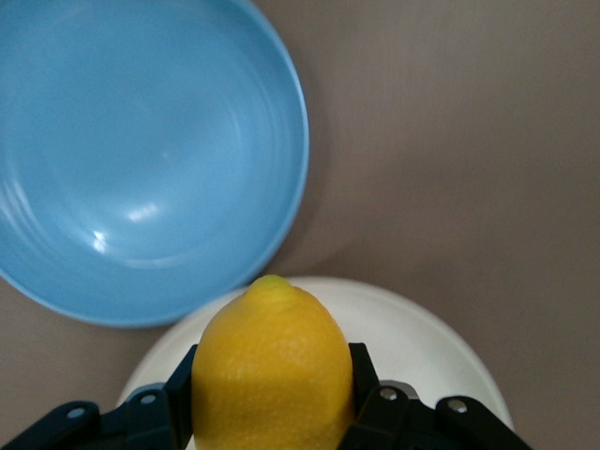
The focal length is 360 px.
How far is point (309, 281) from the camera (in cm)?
19.6
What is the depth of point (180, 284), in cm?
20.7
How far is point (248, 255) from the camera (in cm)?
20.3
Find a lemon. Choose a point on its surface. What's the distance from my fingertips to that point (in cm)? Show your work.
Where the fingertips would meet: at (278, 358), depth ≈ 16.4 cm
Lemon: at (272, 370), depth ≈ 11.5 cm
Forward = object depth − fingertip depth = 11.5 − 16.4 = -4.9 cm
Right of the fingertips ≈ 0.1 cm
Down from the fingertips ≈ -1.4 cm
Total distance = √(forward² + right² + down²) = √((-4.9)² + 0.1² + (-1.4)²) = 5.1 cm
